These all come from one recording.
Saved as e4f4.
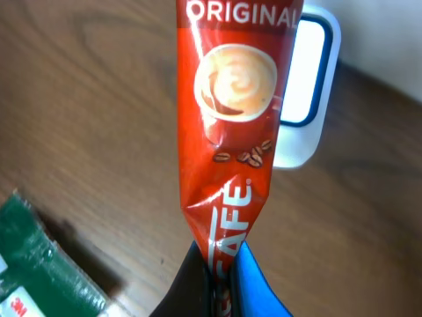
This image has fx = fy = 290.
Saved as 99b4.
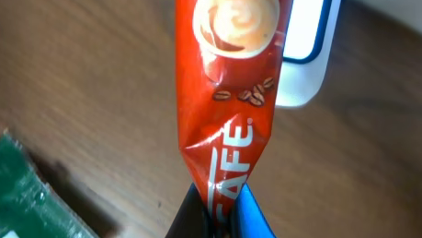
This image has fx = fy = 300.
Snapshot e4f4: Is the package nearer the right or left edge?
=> Left.
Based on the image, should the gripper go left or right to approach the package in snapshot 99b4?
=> Left.
